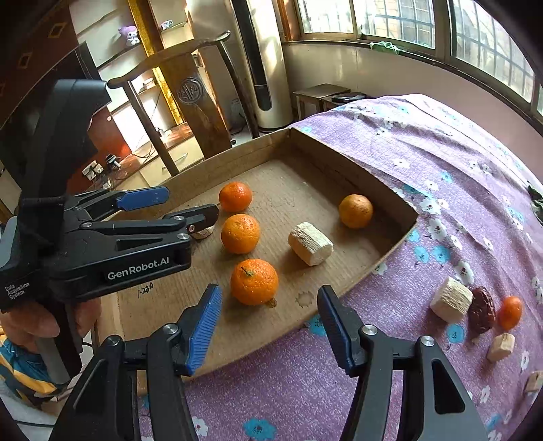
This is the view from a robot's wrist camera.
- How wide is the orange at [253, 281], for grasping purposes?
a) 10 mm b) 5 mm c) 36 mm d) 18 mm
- c
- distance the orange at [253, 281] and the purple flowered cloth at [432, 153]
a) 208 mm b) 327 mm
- b
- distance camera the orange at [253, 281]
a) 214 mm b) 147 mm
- b
